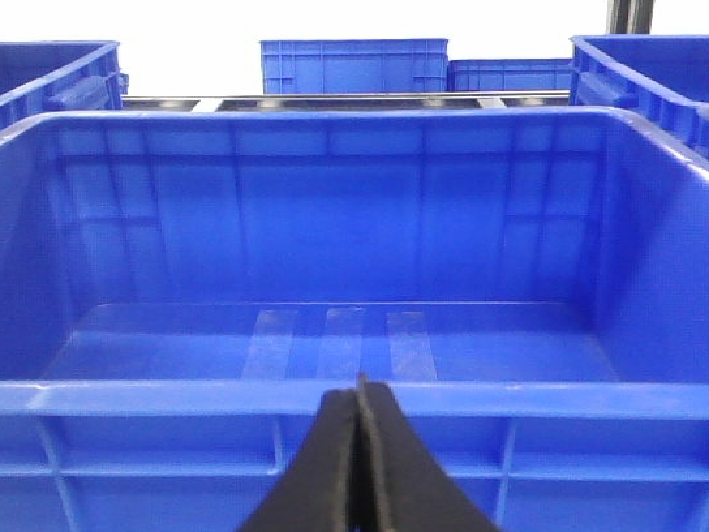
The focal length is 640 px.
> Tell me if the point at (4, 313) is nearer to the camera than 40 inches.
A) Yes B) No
A)
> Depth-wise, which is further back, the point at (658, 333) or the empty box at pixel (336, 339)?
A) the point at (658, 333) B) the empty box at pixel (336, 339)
B)
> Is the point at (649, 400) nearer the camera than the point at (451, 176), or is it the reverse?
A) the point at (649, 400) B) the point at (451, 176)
A)
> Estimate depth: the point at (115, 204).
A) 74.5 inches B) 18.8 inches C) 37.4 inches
B)
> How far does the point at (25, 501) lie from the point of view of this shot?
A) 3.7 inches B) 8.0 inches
B)
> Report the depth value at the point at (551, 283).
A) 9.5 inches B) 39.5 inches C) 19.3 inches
C)
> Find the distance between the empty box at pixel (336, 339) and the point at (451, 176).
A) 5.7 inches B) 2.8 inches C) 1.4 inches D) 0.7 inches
A)
